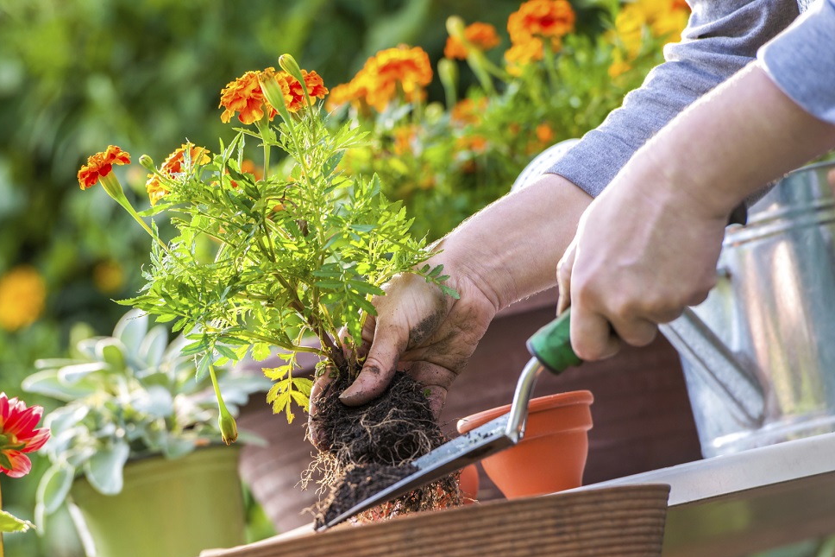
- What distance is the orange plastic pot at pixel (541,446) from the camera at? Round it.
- roughly 1.2 m
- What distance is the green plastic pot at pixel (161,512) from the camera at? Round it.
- roughly 1.6 m
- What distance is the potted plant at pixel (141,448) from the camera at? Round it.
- roughly 1.7 m
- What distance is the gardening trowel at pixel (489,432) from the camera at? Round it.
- roughly 1.0 m
